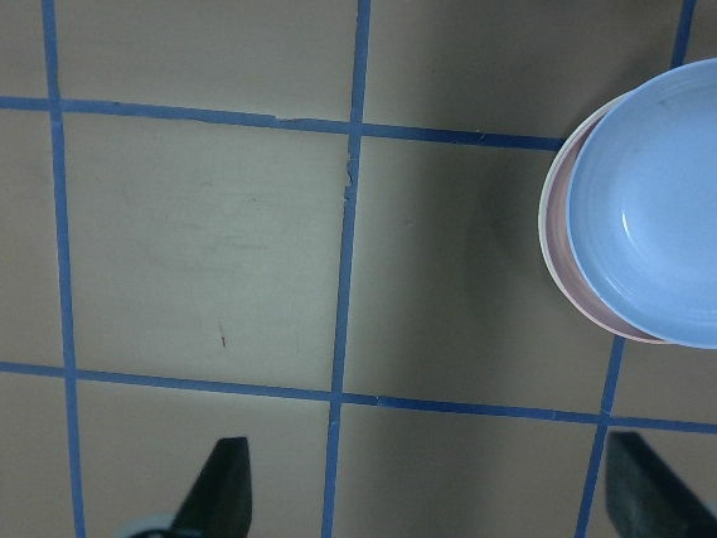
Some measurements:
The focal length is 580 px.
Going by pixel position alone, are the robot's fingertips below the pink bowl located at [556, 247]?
Yes.
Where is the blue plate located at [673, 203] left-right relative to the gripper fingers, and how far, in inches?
Estimate: 8.8 inches to the right.
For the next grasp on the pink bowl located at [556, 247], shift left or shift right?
I'd say right.
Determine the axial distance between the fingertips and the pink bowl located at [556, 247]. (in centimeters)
30.1 centimeters or so.
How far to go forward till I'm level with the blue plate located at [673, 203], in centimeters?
The blue plate located at [673, 203] is 31.1 centimeters ahead.
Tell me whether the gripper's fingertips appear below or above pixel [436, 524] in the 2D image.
The gripper's fingertips appear above pixel [436, 524] in the 2D image.
